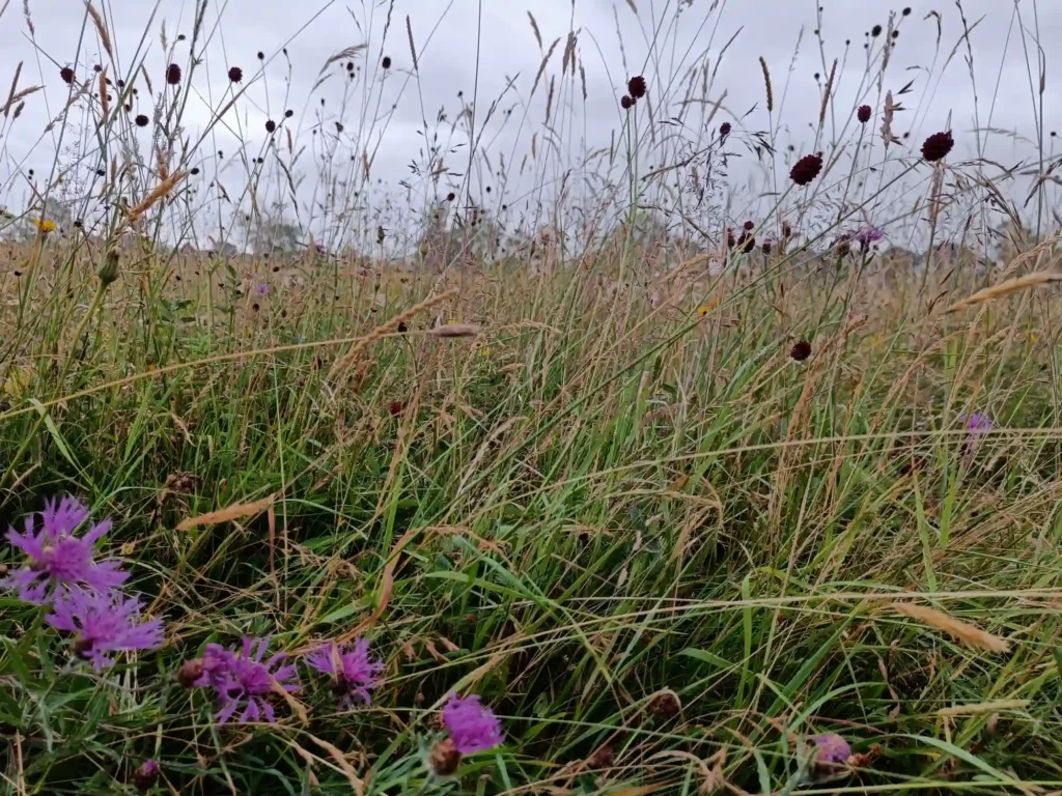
Does the gap between the lens and the surface at (x=208, y=622) exceed 90 cm?

No.

Please give distance of the clump of purple petals at pixel (x=104, y=624) from the surface at (x=732, y=643).

~32.1 cm.

From the camera, how far is the clump of purple petals at pixel (x=104, y=624)?

~42.5 cm.

What's the depth of the surface at (x=732, y=643) in this frame?

~59.4 cm.

How far is the surface at (x=208, y=622) located from the surface at (x=636, y=655)?

~21.8 cm.

